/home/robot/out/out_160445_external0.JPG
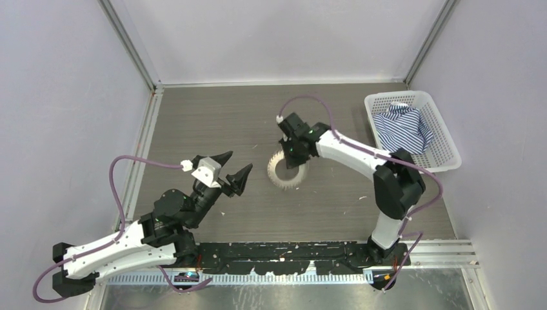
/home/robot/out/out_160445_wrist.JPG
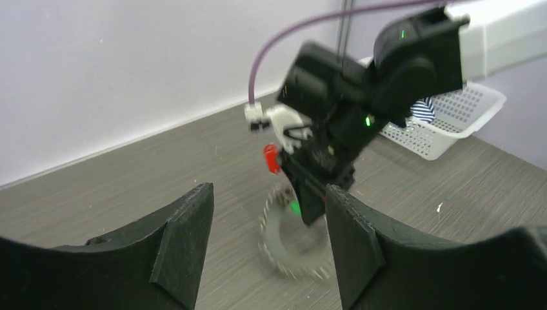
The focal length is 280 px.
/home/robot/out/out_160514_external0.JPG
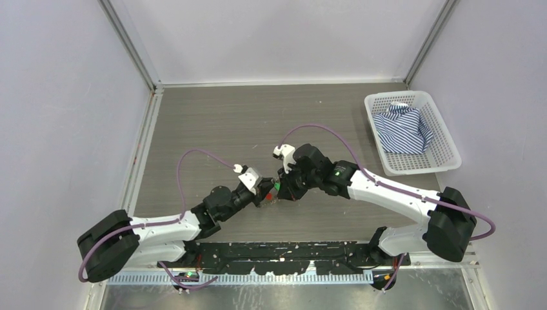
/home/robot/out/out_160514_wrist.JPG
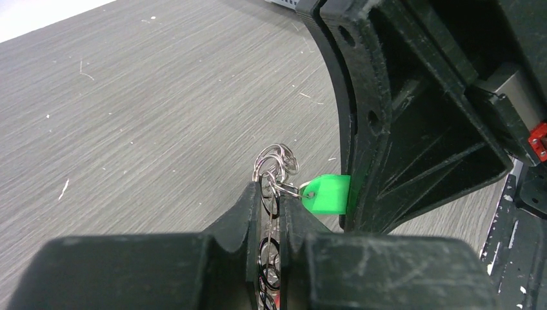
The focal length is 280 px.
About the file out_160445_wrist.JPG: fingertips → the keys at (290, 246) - 34.8 centimeters.
